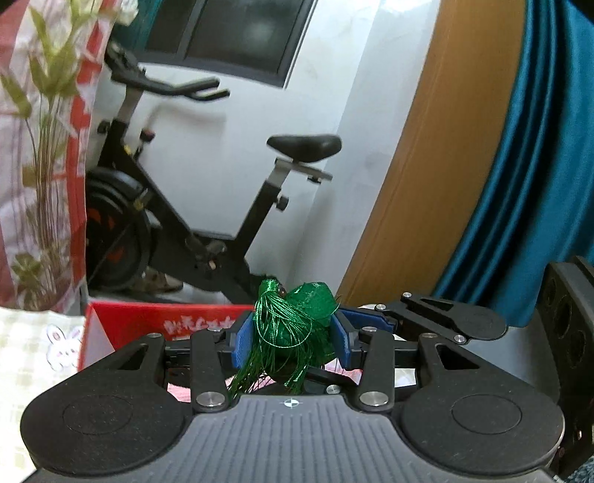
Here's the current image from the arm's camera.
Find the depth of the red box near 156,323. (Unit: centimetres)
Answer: Around 30 cm.
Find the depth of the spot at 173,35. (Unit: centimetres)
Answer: Around 93 cm.
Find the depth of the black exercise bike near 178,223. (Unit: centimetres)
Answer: Around 94 cm.
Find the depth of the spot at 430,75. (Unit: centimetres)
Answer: Around 54 cm.
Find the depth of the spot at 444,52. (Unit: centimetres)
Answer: Around 48 cm.
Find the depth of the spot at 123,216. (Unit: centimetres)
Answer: Around 85 cm.
